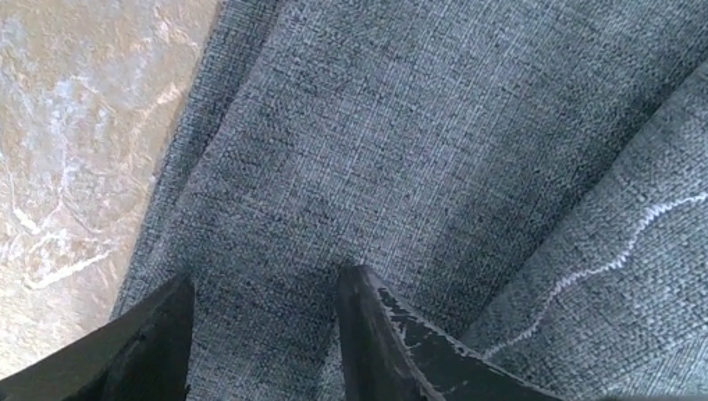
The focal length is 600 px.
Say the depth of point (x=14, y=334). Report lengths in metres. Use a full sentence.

The camera sees point (x=14, y=334) at a depth of 0.146 m.

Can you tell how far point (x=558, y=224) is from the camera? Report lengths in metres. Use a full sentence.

Point (x=558, y=224) appears at a camera distance of 0.149 m.

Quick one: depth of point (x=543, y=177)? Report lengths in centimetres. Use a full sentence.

From the viewpoint of this photo, point (x=543, y=177) is 16.0 cm away.

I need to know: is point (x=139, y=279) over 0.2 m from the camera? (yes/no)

no

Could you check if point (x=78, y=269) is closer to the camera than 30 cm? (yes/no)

yes

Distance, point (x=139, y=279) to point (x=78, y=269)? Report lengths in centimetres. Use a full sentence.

The estimated distance from point (x=78, y=269) to point (x=139, y=279) is 1.6 cm.

